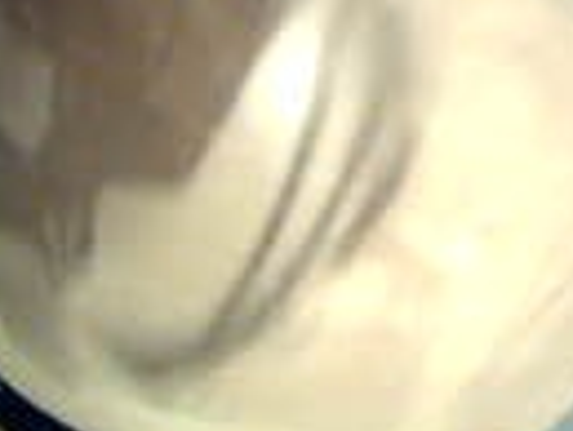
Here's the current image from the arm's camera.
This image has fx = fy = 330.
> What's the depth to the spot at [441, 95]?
8.2 cm
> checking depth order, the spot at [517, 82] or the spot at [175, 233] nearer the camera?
The spot at [517, 82]
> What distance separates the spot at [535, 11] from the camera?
6.5 cm
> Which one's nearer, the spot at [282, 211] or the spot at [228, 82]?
The spot at [228, 82]
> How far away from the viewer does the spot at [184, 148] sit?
9.4 cm
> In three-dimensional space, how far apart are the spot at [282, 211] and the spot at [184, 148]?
3.1 cm
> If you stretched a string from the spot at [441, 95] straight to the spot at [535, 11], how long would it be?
4.1 cm
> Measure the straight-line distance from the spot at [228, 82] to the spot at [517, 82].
8.4 cm
